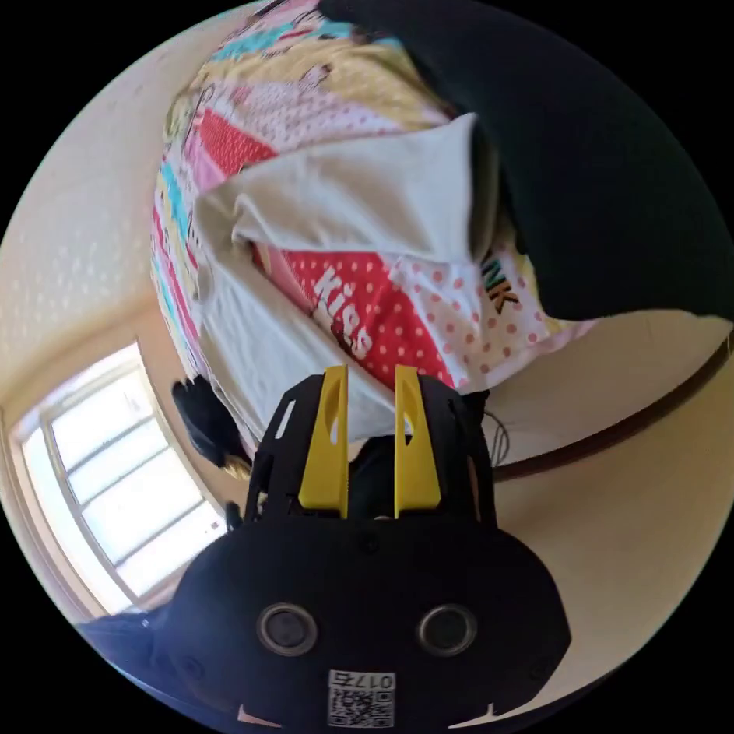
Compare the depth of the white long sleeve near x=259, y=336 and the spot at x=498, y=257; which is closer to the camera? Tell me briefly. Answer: The spot at x=498, y=257, I think.
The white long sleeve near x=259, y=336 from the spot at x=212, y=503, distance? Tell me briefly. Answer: Around 1.750 metres.
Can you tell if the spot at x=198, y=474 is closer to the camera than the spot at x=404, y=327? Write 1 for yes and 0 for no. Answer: 0
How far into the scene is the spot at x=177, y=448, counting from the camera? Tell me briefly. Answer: Approximately 1.271 metres.
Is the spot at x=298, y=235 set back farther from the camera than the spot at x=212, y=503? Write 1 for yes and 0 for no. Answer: 0
